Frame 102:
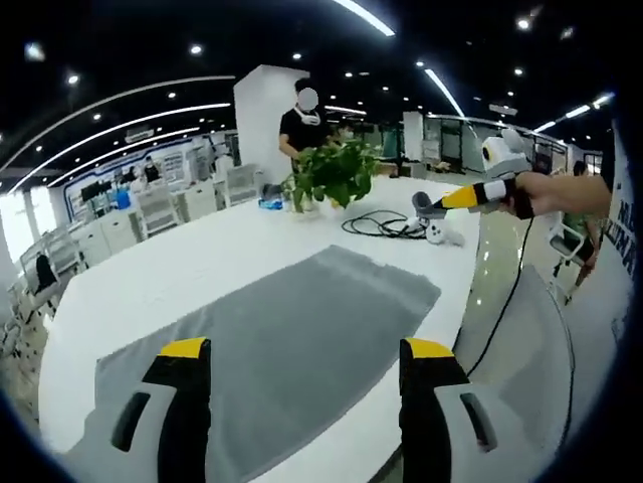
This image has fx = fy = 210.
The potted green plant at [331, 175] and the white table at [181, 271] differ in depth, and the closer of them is the white table.
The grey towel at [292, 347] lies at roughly 31.5 cm from the camera.
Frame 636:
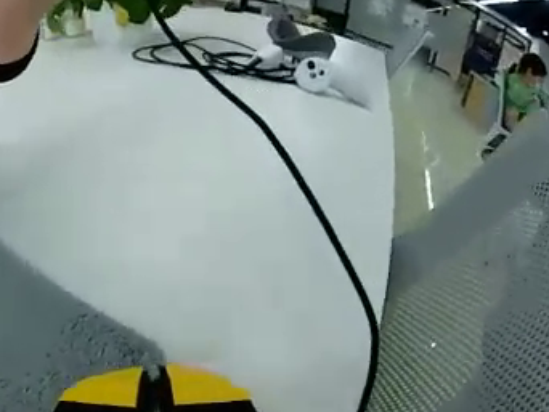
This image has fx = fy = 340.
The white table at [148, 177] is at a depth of 25.6 cm.
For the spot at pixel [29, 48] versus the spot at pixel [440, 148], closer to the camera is the spot at pixel [29, 48].
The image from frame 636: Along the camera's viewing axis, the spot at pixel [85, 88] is 37.5 cm out.
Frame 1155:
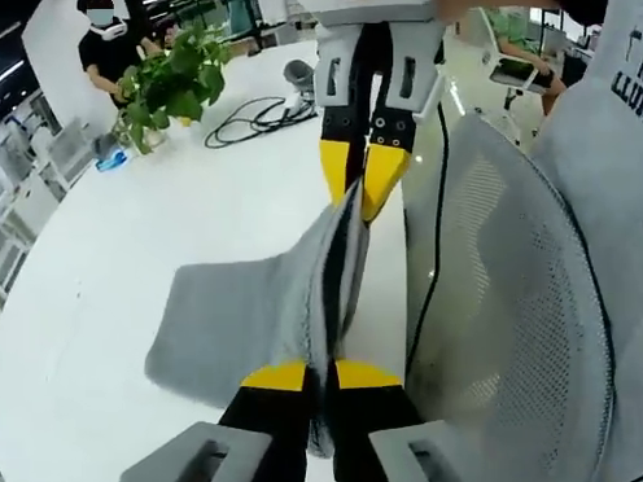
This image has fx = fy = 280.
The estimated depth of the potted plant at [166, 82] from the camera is 51.0 cm.
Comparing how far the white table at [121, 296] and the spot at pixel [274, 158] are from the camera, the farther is the spot at pixel [274, 158].
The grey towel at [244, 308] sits 32.6 cm from the camera.
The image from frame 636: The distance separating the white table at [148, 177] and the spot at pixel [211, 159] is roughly 6.4 cm.
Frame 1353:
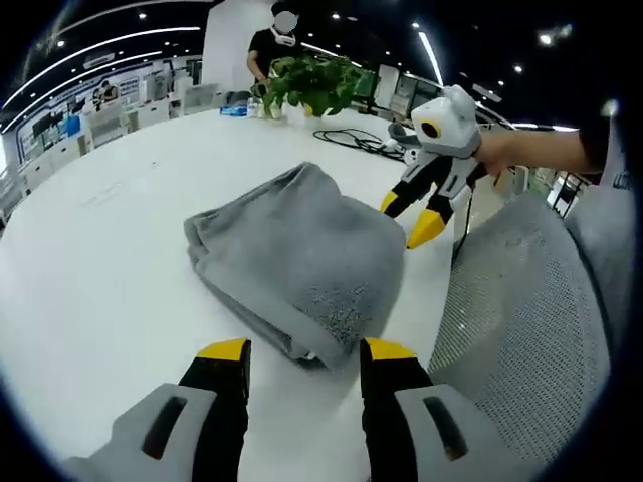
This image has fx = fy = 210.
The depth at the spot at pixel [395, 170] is 50.4 cm.
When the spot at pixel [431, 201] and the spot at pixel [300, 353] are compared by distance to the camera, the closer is the spot at pixel [300, 353].
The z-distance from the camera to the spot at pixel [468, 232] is 30.0 cm.
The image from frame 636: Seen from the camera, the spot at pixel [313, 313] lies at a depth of 19.8 cm.
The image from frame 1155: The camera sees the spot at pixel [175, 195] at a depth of 51.3 cm.
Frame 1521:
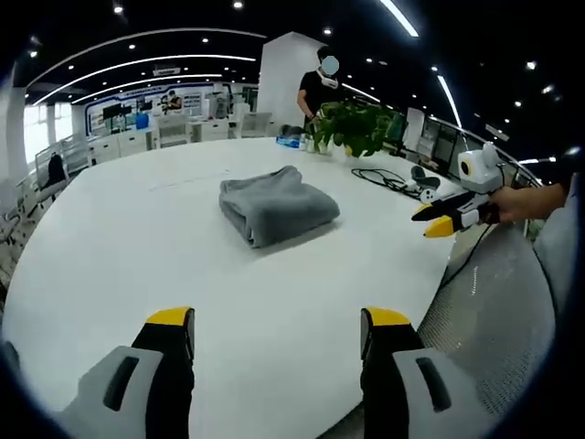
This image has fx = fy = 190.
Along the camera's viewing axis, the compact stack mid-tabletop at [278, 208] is 28.9 cm out.
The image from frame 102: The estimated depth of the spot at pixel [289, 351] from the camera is 30.7 cm.
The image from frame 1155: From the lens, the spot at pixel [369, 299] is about 31.1 cm away.
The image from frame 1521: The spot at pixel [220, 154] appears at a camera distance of 74.0 cm.
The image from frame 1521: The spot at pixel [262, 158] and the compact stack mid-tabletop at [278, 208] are 49.1 cm apart.
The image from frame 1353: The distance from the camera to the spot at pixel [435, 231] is 20.6 cm.
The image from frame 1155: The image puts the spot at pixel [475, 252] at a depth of 24.9 cm.
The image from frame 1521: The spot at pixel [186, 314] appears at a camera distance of 8.9 cm.
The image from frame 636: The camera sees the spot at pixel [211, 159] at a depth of 29.9 cm.
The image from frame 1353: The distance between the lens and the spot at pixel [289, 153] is 45.2 cm.
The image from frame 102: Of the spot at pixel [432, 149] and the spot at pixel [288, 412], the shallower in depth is the spot at pixel [288, 412].
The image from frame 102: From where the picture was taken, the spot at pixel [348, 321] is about 35.7 cm away.
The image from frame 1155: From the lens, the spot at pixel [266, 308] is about 31.7 cm away.
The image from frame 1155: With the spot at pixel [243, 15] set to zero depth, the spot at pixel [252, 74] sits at -23.4 cm.
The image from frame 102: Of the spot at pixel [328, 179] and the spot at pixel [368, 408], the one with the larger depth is the spot at pixel [328, 179].
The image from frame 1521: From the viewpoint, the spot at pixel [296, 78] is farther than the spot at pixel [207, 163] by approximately 198.6 cm.
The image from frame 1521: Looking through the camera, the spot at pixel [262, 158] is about 71.8 cm away.
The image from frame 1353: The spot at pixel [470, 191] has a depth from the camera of 19.1 cm.
